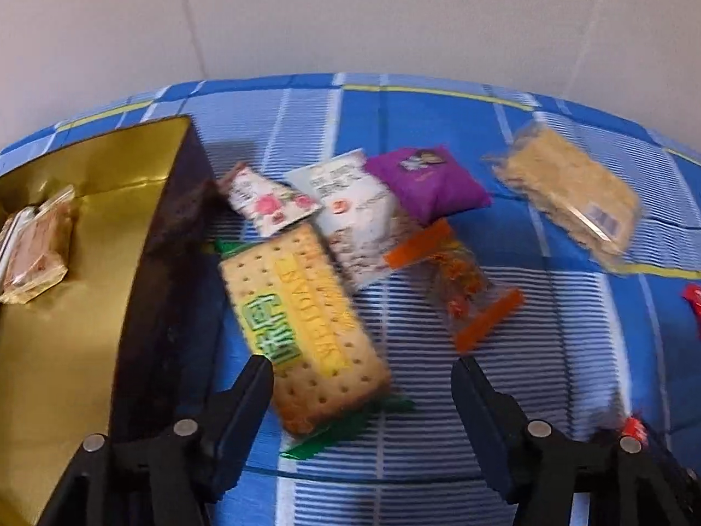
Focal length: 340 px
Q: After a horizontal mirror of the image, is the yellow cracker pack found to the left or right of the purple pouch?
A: right
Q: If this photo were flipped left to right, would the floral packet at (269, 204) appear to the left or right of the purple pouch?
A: right
